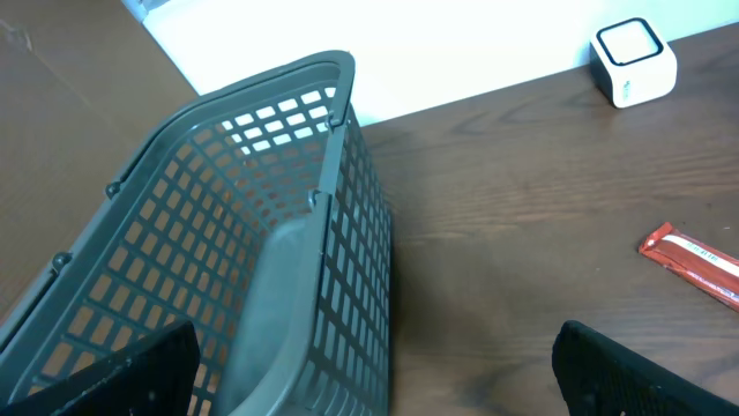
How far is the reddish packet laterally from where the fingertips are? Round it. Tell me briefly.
Around 13 inches right.
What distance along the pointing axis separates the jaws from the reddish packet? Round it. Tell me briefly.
Looks like 10 inches.
